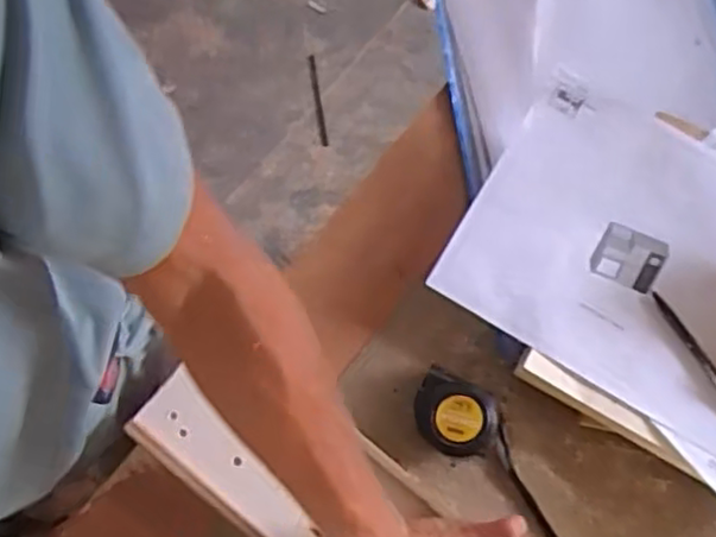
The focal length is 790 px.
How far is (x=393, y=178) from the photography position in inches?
26.15

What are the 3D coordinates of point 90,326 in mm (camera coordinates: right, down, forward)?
(-186, 40, 546)

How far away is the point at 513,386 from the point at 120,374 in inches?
12.19

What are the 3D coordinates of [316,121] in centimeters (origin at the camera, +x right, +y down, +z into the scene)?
(-8.3, -29.4, 157.7)

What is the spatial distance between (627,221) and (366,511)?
0.309 meters

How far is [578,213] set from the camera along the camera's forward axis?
62.8 cm

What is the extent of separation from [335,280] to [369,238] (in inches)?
1.90

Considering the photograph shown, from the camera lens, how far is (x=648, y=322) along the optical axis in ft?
2.021

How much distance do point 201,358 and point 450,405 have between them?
217mm

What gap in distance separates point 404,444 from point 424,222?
7.25 inches

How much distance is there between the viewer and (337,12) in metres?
1.622

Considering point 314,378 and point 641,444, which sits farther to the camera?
point 641,444

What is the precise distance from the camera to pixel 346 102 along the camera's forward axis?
61.42 inches

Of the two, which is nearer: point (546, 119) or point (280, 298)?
point (280, 298)

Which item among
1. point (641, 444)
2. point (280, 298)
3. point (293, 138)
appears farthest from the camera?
point (293, 138)

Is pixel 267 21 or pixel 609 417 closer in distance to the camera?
pixel 609 417

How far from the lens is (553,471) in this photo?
63.1 centimetres

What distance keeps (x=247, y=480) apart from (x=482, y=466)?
0.185m

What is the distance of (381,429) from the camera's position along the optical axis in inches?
24.21

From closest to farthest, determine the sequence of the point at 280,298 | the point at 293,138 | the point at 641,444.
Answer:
the point at 280,298, the point at 641,444, the point at 293,138

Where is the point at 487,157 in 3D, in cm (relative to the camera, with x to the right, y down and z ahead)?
(10.9, -9.4, 66.5)

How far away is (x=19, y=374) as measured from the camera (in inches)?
17.58

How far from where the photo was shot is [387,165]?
2.183 ft
